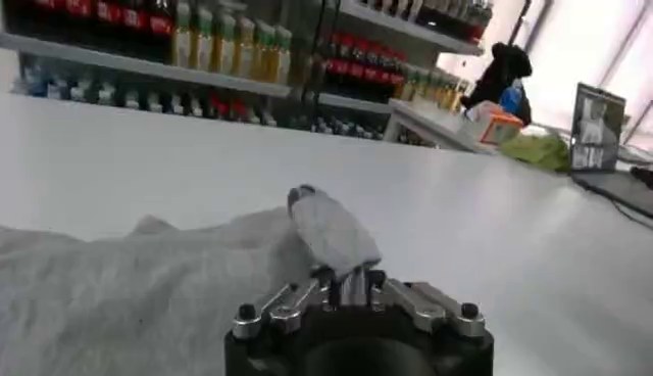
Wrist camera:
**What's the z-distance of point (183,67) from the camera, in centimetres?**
115.4cm

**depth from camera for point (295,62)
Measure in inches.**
51.9in

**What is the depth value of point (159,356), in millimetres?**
185mm

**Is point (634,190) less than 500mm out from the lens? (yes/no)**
No

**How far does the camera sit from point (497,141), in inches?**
42.6in

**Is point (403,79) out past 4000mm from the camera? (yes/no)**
No

